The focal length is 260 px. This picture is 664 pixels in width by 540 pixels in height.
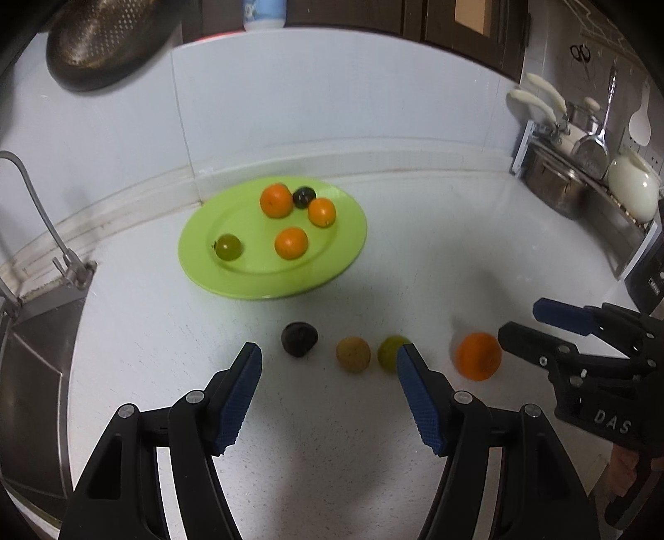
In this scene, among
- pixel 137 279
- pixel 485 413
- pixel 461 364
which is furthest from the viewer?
pixel 137 279

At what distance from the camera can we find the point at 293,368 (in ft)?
0.621

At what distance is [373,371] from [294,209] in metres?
0.220

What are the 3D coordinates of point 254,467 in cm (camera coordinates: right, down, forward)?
(-5.2, 12.9, 13.6)

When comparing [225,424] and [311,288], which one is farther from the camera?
[311,288]

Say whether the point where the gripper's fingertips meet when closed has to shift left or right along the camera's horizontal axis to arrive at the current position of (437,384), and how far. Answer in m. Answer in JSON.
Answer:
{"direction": "right", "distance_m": 0.039}

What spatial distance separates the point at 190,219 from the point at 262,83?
206 mm

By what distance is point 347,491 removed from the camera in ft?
0.422

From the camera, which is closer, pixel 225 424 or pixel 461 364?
pixel 225 424

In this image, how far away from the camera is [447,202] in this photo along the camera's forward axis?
0.358 meters

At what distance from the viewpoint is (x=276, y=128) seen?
1.030 feet

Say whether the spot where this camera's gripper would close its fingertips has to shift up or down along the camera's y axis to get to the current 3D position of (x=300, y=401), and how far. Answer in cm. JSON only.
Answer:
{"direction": "down", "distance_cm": 5.3}

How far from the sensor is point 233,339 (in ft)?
0.666

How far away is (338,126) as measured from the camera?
1.114 feet

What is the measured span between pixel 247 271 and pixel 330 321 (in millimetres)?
98

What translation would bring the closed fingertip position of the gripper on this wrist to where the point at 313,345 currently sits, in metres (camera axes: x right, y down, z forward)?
(-0.011, 0.015, 0.063)

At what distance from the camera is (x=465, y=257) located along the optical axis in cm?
27.8

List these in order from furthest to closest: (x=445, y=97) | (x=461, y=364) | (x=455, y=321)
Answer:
1. (x=445, y=97)
2. (x=455, y=321)
3. (x=461, y=364)

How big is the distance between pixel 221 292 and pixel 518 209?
0.508 m

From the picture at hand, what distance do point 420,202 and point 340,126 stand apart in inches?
6.71

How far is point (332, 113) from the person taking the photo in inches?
12.62

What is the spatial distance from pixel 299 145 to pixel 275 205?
5.33 inches

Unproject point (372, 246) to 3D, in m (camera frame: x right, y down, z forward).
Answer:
(0.048, -0.040, 0.282)

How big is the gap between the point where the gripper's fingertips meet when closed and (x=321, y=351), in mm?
73

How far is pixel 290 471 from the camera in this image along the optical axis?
0.137 metres

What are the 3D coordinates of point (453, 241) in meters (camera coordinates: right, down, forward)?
(0.159, -0.051, 0.295)
